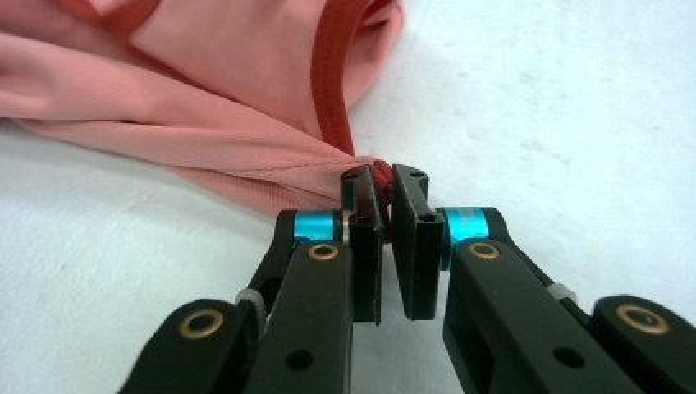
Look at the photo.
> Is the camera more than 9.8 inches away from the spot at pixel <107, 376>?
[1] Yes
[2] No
[2]
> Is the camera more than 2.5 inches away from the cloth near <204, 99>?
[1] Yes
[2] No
[1]
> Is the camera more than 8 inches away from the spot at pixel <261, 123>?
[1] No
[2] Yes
[1]
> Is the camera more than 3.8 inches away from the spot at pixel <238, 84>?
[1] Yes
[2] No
[1]
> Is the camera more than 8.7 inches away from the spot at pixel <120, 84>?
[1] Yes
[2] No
[2]
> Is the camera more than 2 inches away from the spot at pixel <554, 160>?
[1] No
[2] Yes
[2]
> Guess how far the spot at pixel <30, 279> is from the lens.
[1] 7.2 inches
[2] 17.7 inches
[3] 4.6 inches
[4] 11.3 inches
[3]
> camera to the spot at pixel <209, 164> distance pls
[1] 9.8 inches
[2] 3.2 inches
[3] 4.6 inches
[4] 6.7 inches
[3]
